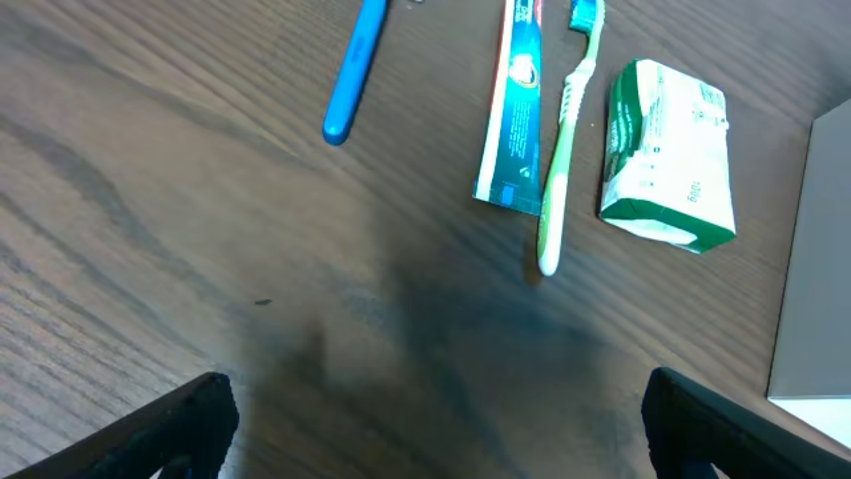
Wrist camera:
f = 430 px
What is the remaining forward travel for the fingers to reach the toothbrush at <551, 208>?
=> Something like 11.2 cm.
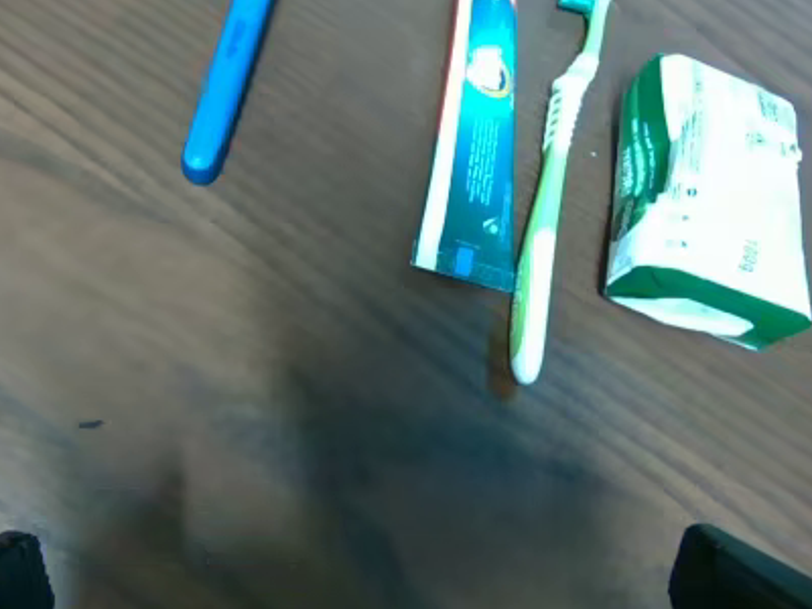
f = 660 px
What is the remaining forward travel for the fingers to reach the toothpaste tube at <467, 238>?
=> Something like 12.0 cm.
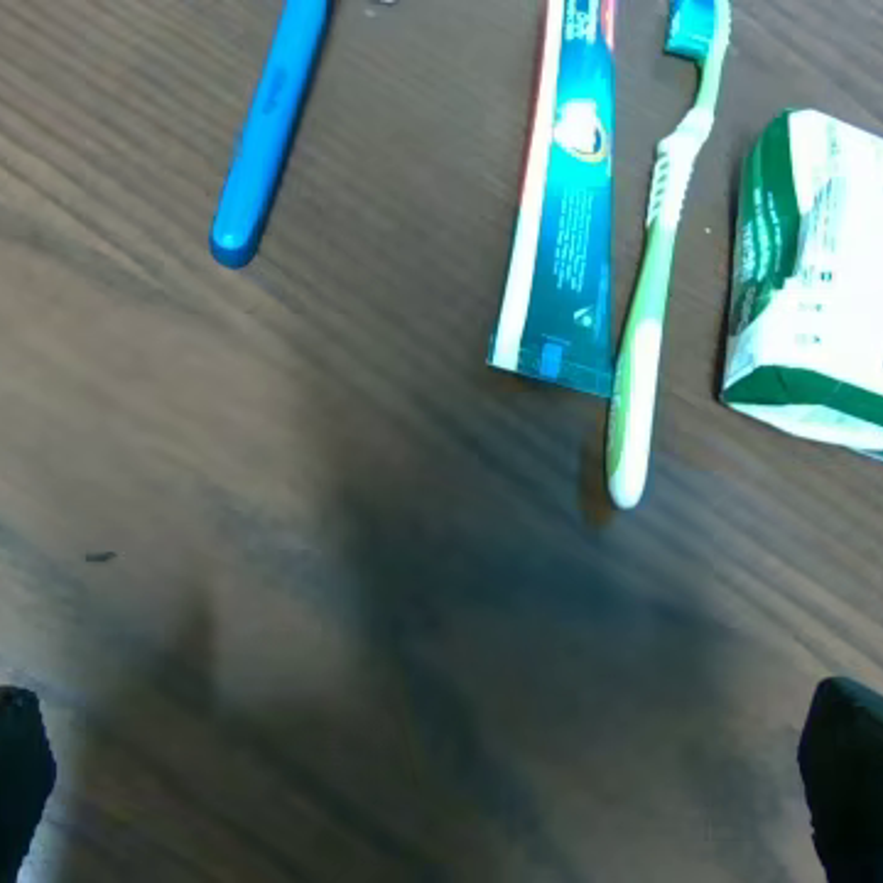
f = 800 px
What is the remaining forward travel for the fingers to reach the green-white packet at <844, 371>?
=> Something like 10.2 cm.
